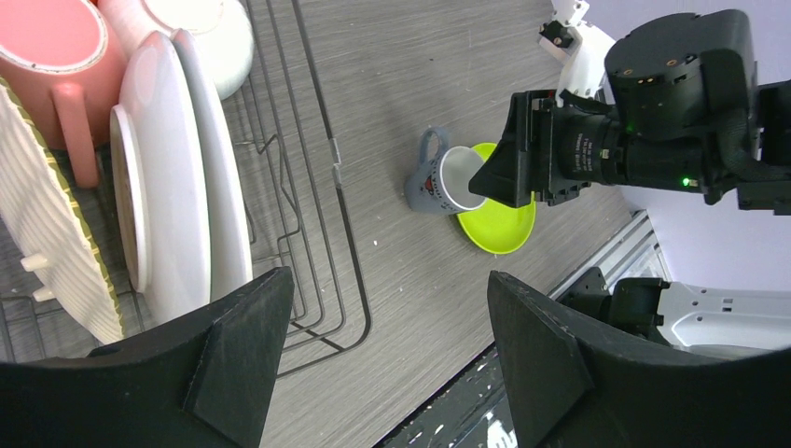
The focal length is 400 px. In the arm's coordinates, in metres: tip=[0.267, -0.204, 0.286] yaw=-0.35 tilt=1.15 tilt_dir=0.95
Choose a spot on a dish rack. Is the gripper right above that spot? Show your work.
Dish rack: at (337, 174)
Spot straight below the gripper: (242, 294)
Gap right in the picture ≈ 0.088 m
Gap up in the picture ≈ 0.130 m
Picture right, in the arm's axes = (cos(yaw), sin(yaw)) = (cos(-0.35), sin(-0.35)) = (0.939, -0.343)
Picture up, in the arm's axes = (-sin(yaw), cos(yaw)) = (0.343, 0.939)
Move = gap right × picture right + gap up × picture up = 0.088 × (0.939, -0.343) + 0.130 × (0.343, 0.939) = (0.127, 0.092) m
New position = tip + move = (0.267, -0.204) + (0.127, 0.092) = (0.394, -0.112) m
Distance to move = √(0.127² + 0.092²) = 0.157 m
Lined up (within 0.02 m)? 0.157 ≥ 0.02, so no
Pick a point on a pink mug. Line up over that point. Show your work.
Pink mug: at (56, 46)
Spot straight below the gripper: (242, 294)
Gap right in the picture ≈ -0.134 m
Gap up in the picture ≈ 0.130 m
Picture right, in the arm's axes = (cos(yaw), sin(yaw)) = (cos(-0.35), sin(-0.35)) = (0.939, -0.343)
Picture up, in the arm's axes = (-sin(yaw), cos(yaw)) = (0.343, 0.939)
Move = gap right × picture right + gap up × picture up = -0.134 × (0.939, -0.343) + 0.130 × (0.343, 0.939) = (-0.081, 0.168) m
New position = tip + move = (0.267, -0.204) + (-0.081, 0.168) = (0.186, -0.036) m
Distance to move = √((-0.081)² + 0.168²) = 0.187 m
Lined up before the move (within 0.02 m)? 0.187 ≥ 0.02, so no
